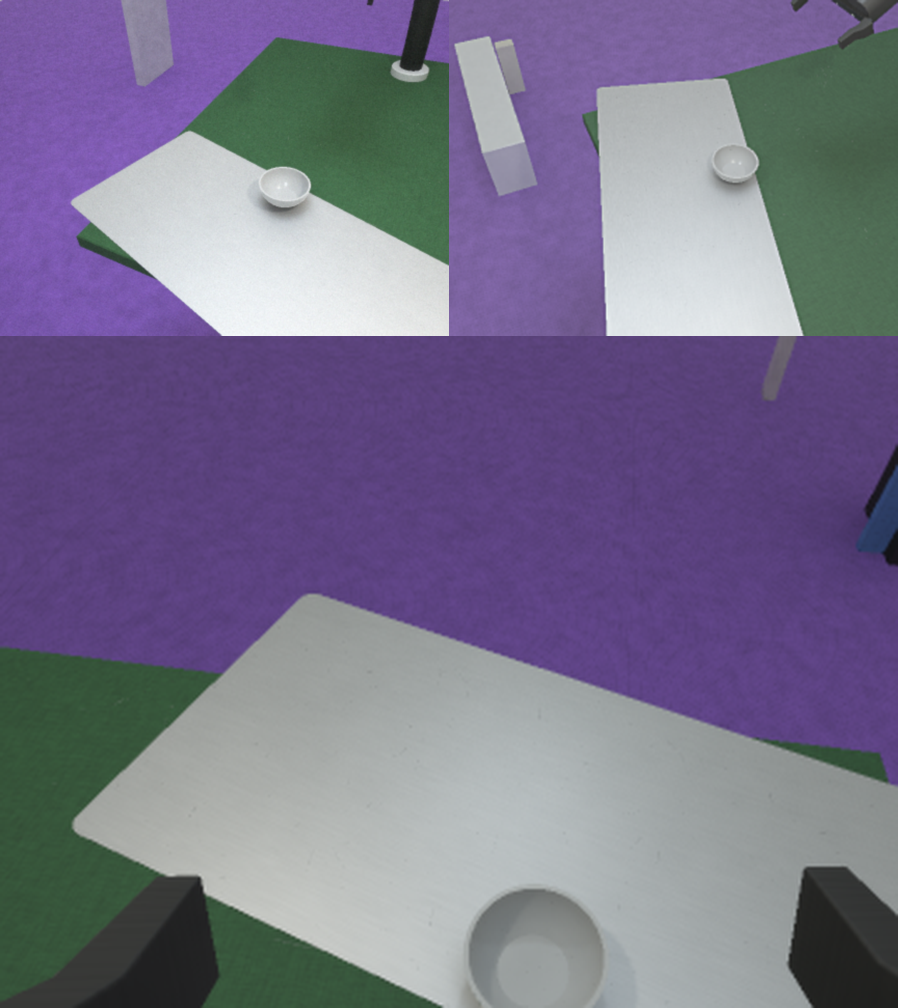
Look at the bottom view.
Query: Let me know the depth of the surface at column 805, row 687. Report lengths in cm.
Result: 178.2 cm.
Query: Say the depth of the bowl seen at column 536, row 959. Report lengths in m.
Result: 0.403 m.
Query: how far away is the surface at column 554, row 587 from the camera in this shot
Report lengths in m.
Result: 2.123 m.
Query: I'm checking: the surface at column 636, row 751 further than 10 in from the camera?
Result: Yes.
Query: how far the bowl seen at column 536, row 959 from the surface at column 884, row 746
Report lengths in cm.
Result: 166.0 cm.
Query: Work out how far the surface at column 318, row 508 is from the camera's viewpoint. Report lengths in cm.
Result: 247.0 cm.
